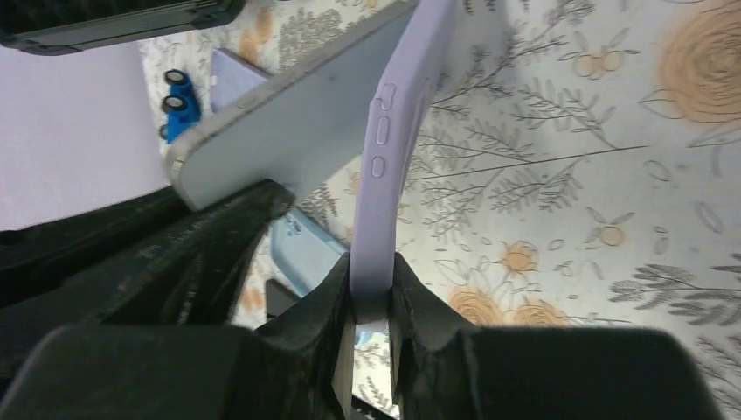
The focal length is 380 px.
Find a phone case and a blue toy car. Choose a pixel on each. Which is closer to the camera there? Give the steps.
Phone case: at (399, 104), depth ≈ 12.3 cm
Blue toy car: at (181, 108), depth ≈ 45.9 cm
Compare the depths: 12.3 < 45.9
Answer: phone case
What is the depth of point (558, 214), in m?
0.19
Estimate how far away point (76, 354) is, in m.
0.03
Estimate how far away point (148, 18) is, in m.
0.29
